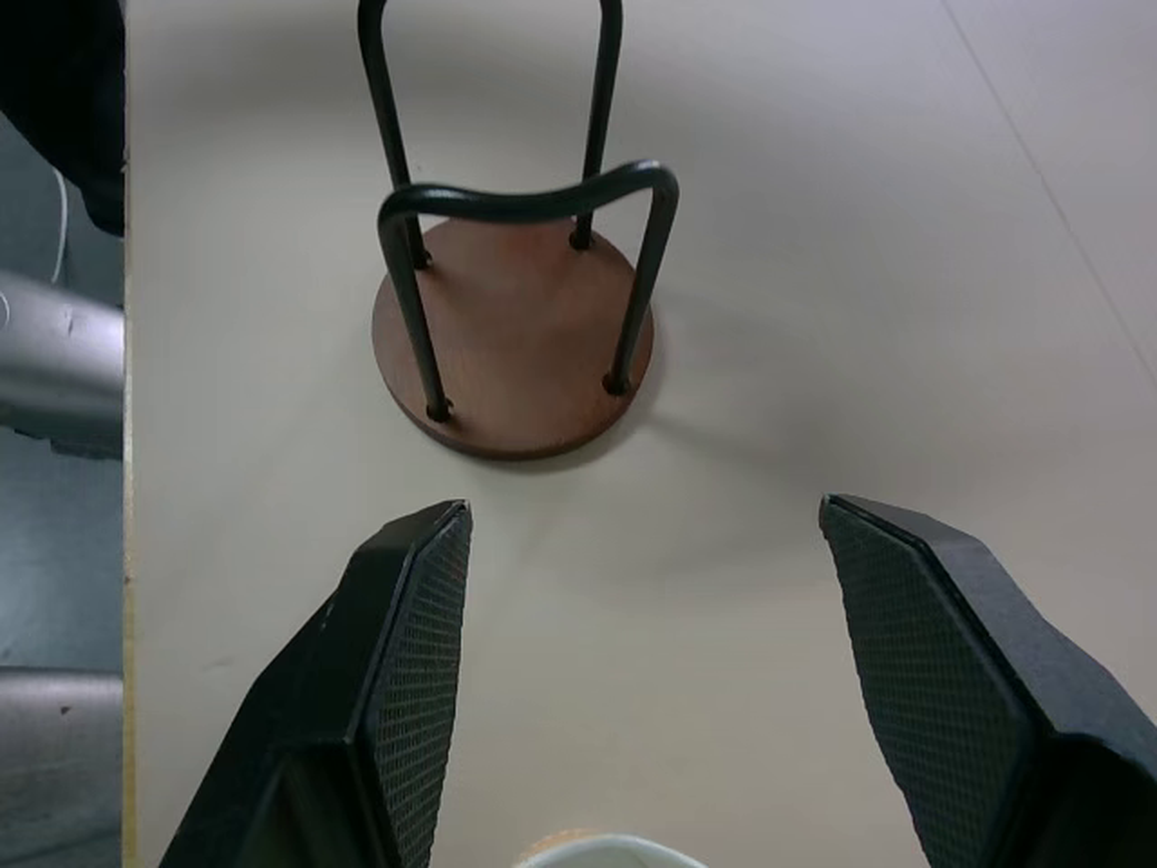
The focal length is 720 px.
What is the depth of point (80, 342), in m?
0.461
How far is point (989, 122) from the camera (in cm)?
34.2
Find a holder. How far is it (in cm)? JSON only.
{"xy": [532, 306], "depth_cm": 27.3}
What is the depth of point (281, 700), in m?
0.063
